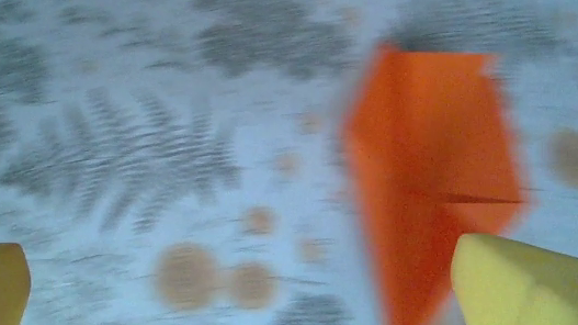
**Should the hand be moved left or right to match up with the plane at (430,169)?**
Right.

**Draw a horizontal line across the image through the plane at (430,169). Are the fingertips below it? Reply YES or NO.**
YES.

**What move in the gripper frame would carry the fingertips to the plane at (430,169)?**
13.4 cm right, then 9.5 cm down, then 17.3 cm forward.

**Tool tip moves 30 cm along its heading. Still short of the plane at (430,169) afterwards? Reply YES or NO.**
NO.

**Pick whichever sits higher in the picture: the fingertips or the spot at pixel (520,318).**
The fingertips.

